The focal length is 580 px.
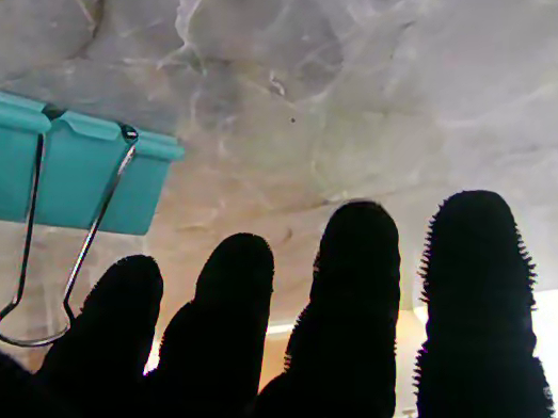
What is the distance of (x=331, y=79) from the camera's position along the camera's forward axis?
141 millimetres

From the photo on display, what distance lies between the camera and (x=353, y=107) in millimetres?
156

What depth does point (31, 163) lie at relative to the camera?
119 millimetres

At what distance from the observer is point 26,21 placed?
98 mm

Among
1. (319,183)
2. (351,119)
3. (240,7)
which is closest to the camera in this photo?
(240,7)

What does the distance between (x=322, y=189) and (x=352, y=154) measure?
0.088 feet

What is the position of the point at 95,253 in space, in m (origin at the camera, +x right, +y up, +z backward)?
(-0.075, -0.018, -0.233)

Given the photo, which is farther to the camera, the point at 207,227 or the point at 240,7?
the point at 207,227

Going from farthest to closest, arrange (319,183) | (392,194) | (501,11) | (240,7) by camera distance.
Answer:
(392,194) → (319,183) → (501,11) → (240,7)

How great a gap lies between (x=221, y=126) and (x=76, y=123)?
40 mm

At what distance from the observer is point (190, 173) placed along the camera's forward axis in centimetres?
17.6

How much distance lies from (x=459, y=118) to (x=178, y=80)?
0.088 m

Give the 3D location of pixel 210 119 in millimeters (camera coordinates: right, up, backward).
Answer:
(-18, 23, -147)

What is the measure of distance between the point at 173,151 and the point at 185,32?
0.039 metres

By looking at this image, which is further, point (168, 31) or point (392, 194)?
point (392, 194)

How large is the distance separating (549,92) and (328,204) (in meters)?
0.083

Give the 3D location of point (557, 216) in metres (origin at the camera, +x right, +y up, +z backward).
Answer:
(0.128, -0.002, -0.305)

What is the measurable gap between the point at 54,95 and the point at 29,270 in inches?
5.57

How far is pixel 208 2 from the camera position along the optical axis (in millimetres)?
105

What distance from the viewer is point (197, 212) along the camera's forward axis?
0.691ft

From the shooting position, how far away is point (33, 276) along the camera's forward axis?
0.247m

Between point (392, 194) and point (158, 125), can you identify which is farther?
point (392, 194)

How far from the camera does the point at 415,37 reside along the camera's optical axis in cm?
13.1
